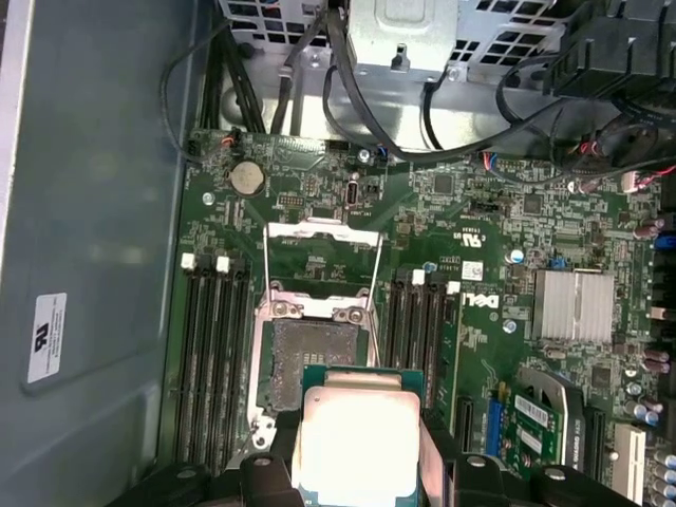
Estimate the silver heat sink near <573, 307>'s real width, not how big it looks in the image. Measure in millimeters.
47 millimeters
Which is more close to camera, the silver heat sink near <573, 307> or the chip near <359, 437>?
The chip
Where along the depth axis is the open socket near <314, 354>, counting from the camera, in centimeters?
25.5 centimeters
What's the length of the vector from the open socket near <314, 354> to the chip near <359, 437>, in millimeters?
109 millimeters
